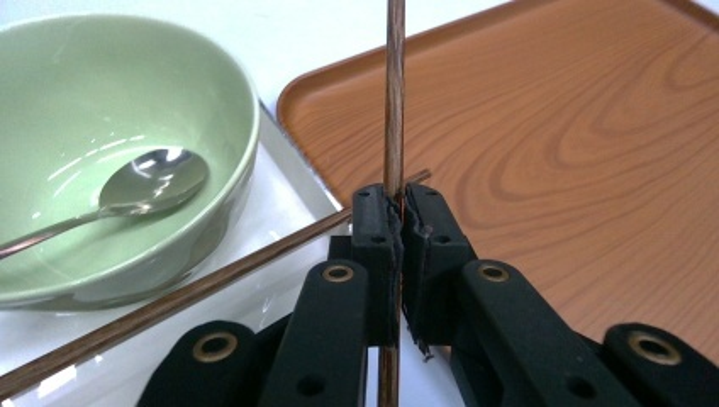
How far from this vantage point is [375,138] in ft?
0.69

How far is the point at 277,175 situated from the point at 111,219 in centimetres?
7.7

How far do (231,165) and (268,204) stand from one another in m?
0.03

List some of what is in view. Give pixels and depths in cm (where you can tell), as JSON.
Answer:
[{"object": "metal spoon", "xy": [150, 182], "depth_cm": 16.2}, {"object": "pale green bowl", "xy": [102, 134], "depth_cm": 17.1}, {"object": "wooden tray", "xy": [541, 128], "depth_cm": 23.1}, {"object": "white plate", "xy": [289, 204], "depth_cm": 18.5}, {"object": "brown chopstick", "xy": [394, 83]}]

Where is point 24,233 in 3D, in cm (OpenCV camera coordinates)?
(-13.7, 1.2, 15.0)

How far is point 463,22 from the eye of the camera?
26.9 centimetres

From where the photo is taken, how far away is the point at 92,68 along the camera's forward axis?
15.6 centimetres

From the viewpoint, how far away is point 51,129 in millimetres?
158

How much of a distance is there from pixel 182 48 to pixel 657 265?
249 millimetres

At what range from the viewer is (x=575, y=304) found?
0.17 m

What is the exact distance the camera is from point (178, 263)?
4.71 inches

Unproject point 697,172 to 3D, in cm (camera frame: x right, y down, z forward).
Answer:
(20.8, -2.0, 22.5)

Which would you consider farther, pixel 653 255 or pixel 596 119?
pixel 596 119

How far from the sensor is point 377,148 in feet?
0.68

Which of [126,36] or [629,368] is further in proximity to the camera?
[126,36]

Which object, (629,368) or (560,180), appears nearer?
(629,368)

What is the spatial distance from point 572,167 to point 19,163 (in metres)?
0.27

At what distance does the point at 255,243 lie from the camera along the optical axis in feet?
0.56
